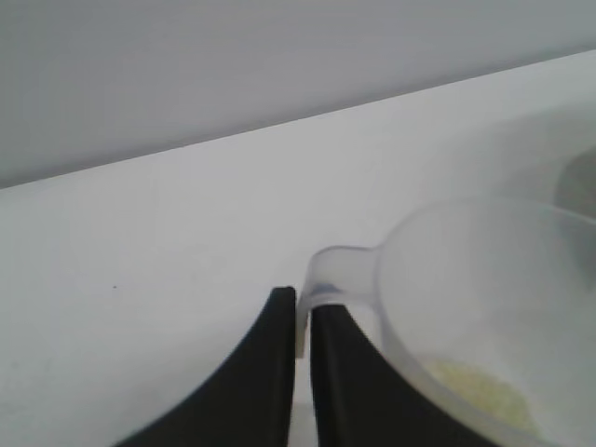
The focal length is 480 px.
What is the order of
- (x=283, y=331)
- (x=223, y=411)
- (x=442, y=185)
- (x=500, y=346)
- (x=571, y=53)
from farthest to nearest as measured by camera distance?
(x=571, y=53) > (x=442, y=185) > (x=500, y=346) > (x=283, y=331) > (x=223, y=411)

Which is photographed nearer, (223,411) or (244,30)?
(223,411)

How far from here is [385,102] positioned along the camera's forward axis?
0.37 m

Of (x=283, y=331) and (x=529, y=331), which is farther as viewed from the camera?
(x=529, y=331)

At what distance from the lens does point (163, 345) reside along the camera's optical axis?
8.16 inches

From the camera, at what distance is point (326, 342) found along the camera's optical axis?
9.1 cm

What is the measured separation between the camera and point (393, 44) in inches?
14.77

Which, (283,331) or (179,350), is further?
(179,350)

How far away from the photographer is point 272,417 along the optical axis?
0.218 feet

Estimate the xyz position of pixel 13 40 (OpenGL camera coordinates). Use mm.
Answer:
(-163, 96, -273)

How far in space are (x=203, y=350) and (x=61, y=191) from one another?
0.16 m

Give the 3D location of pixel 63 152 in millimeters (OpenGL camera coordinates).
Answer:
(-158, 39, -318)

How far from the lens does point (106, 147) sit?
331 mm

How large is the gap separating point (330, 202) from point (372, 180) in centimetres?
3.4

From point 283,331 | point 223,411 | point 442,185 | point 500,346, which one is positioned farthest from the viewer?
point 442,185

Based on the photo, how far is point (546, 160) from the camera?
0.30m

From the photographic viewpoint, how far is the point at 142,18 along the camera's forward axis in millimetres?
297

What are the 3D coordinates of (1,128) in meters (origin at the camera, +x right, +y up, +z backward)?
(-0.182, 0.049, -0.292)

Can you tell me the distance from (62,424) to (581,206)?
0.883 feet

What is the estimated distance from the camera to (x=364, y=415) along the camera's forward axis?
68 millimetres

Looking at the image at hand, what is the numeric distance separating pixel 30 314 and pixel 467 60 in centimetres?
36.5

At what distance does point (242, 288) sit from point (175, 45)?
0.581ft

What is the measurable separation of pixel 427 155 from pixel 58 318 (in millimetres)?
229
